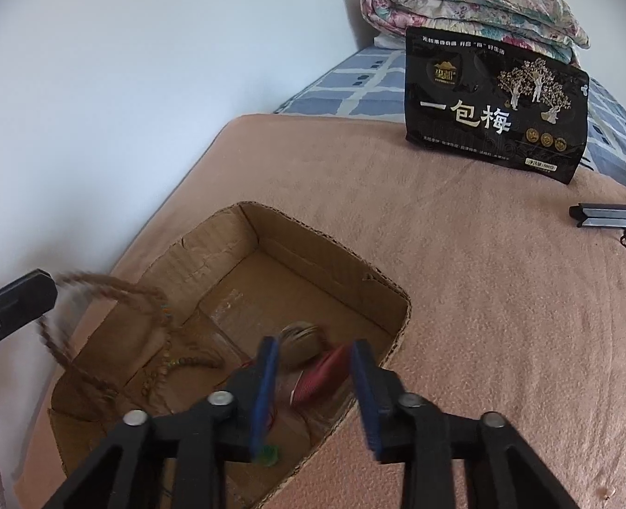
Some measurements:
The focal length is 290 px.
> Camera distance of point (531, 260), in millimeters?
approx. 205 millimeters
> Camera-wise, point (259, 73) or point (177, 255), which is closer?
point (177, 255)
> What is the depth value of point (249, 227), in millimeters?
approx. 248 millimeters
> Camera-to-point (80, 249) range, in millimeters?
approx. 275 millimeters
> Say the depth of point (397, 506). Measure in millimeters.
approx. 121 millimeters
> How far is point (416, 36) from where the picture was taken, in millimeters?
approx. 240 millimeters
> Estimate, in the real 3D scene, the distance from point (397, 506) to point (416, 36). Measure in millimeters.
approx. 427 millimeters
